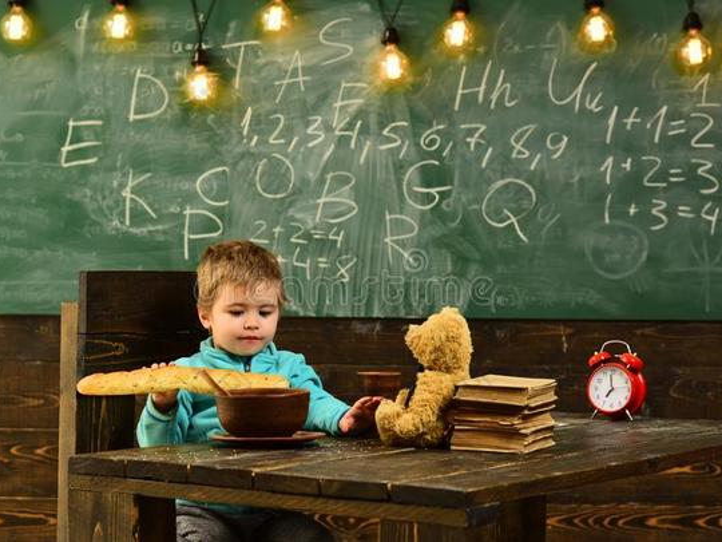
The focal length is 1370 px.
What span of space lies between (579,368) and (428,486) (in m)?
2.83

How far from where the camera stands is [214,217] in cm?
496

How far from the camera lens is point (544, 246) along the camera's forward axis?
478cm

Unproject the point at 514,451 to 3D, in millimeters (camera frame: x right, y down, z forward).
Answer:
(278, 328, 2492)

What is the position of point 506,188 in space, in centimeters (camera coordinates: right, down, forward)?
(51, -29, 480)

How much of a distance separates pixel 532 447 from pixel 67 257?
2909 millimetres

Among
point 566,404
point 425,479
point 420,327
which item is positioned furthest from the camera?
point 566,404

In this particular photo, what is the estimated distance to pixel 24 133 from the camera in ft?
16.7

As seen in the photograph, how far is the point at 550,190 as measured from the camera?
4770 mm

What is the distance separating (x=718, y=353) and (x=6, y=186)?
2644 mm

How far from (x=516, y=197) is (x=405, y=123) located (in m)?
0.47

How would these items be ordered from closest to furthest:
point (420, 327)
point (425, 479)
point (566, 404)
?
point (425, 479) → point (420, 327) → point (566, 404)

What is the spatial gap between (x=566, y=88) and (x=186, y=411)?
89.2 inches

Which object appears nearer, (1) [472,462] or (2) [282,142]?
(1) [472,462]

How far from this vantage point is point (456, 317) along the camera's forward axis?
262cm

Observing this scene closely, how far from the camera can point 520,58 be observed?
4.80 metres

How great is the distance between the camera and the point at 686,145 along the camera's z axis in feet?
15.4

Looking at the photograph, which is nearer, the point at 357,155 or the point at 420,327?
the point at 420,327

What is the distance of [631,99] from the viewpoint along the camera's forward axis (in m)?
4.73

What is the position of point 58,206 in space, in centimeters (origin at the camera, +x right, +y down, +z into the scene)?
(-112, -24, 506)

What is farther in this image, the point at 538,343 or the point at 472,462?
the point at 538,343

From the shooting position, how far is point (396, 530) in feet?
6.70

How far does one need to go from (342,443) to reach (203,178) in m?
2.44
